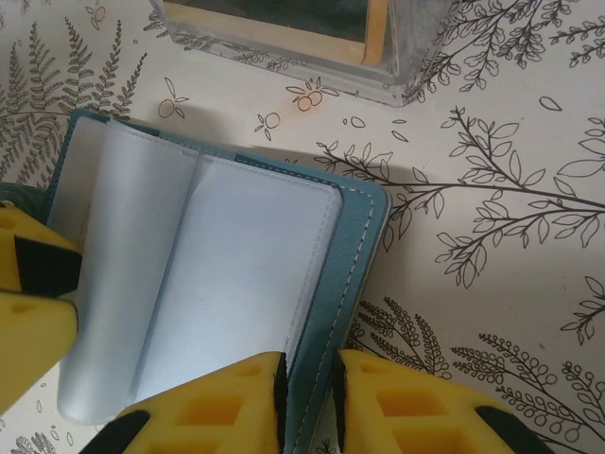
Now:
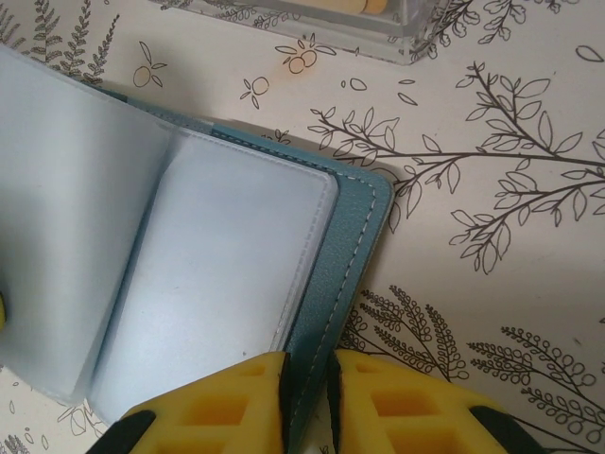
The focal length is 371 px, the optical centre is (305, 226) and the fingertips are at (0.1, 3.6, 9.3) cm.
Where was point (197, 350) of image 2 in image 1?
[218, 358]
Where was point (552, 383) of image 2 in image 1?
[521, 382]
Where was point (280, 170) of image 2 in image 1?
[291, 187]
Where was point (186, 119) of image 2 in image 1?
[213, 149]
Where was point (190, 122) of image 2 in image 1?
[217, 151]
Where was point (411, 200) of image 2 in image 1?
[403, 224]
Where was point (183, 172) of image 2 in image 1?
[208, 193]
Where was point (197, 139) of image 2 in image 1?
[219, 164]
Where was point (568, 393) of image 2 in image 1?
[534, 391]
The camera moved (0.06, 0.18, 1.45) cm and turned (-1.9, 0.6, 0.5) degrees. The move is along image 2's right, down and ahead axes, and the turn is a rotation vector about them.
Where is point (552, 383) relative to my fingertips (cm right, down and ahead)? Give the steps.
Match in image 1: (521, 382)
Lens distortion: small
With the camera's turn undone = (521, 382) rotated by (1.9, -0.6, -0.5) degrees = (514, 365)
Shift in x = 514 − 552 = -38 px
Pixels from centre = 514 − 305 = 209 px
Depth = (focal length × move right − pixels from centre × move ahead) ÷ shift = (371 × 0.06 − 209 × 1.45) ÷ (-38) = (22.26 − 303.05) ÷ (-38) = -280.79 ÷ (-38) = 7.4 cm
Right of the camera = (x − centre x) × depth ÷ focal length = (552 − 305) × 7.4 ÷ 371 = 4.9 cm
Down from the camera = (y − centre y) × depth ÷ focal length = (383 − 226) × 7.4 ÷ 371 = 3.1 cm
From the fingertips = (right, down, depth) − fingertips = (4.9, 3.1, 7.4) − (0.1, 3.6, 9.3) = (4.8, -0.5, -1.9) cm
Between the fingers? maybe
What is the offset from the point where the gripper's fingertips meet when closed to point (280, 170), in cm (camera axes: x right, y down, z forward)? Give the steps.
Match in image 1: (291, 187)
Lens distortion: small
With the camera's turn undone = (291, 187) rotated by (1.9, -0.6, -0.5) degrees = (287, 175)
Shift in x = 287 − 280 = 7 px, too small to triangulate
Depth ≈ 9.7 cm
Right of the camera = (x − centre x) × depth ÷ focal length = (280 − 305) × 9.7 ÷ 371 = -0.7 cm
Down from the camera = (y − centre y) × depth ÷ focal length = (170 − 226) × 9.7 ÷ 371 = -1.5 cm
From the fingertips = (right, down, depth) − fingertips = (-0.7, -1.5, 9.7) − (0.1, 3.6, 9.3) = (-0.8, -5.1, 0.4) cm
Between the fingers? no
